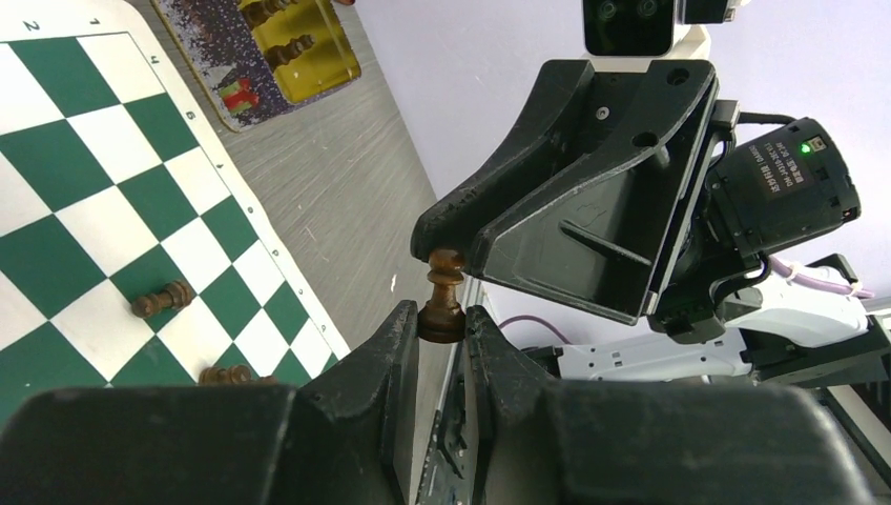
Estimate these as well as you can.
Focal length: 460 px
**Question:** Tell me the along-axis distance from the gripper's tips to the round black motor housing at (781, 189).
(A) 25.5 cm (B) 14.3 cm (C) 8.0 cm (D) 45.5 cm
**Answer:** C

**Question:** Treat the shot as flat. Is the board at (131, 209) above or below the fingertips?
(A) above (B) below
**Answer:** A

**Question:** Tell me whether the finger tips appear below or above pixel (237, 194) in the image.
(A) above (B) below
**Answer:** B

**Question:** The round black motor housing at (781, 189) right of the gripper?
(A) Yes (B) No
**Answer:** A

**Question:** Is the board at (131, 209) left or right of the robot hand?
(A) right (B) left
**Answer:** B

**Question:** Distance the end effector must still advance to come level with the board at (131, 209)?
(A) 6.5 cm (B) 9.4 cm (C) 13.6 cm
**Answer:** B

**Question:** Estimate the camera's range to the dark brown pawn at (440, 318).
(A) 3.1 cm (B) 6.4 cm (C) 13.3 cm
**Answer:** C

